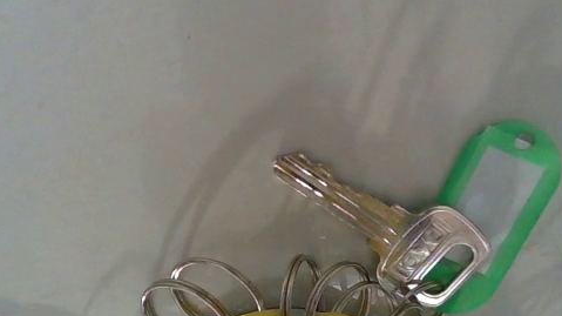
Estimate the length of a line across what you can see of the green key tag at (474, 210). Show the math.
Actual span ≈ 2.3 cm
Edge pixels: (442, 191), (525, 240)
Span in pixels = sqrt((525 - 442)^2 + (240 - 191)^2) = 96 px
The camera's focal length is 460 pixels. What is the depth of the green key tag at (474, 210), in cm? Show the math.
Depth = focal length * actual span / span in pixels = 460 * 2.3 / 96 = 11.0 cm
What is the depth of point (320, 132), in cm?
10.1
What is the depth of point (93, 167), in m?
0.099
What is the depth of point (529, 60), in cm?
9.9
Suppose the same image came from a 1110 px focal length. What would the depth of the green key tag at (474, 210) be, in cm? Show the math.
Depth = focal length * actual span / span in pixels = 1110 * 2.3 / 96 = 26.6 cm
